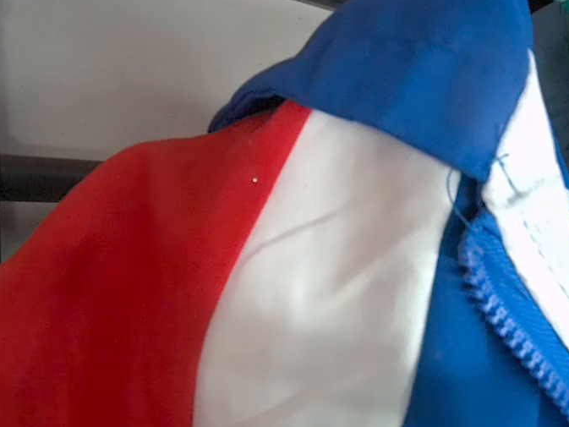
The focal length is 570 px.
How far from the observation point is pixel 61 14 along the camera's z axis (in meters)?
0.350

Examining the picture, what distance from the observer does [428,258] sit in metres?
0.116

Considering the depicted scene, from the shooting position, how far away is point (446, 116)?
11.2 cm

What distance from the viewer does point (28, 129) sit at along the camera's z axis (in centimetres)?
31.6

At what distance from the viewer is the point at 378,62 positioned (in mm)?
124

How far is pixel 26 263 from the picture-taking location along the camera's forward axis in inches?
6.89

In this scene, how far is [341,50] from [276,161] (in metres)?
0.029

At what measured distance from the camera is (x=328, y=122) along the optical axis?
0.423 feet

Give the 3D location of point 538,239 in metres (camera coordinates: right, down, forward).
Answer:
(0.055, 0.005, 0.115)

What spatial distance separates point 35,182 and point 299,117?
0.177 meters

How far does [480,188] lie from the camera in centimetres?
11.0

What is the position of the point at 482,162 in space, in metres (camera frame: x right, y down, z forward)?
(0.040, -0.010, 0.108)

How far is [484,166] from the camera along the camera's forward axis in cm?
10.7

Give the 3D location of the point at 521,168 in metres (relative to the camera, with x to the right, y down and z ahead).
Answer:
(0.050, -0.009, 0.111)
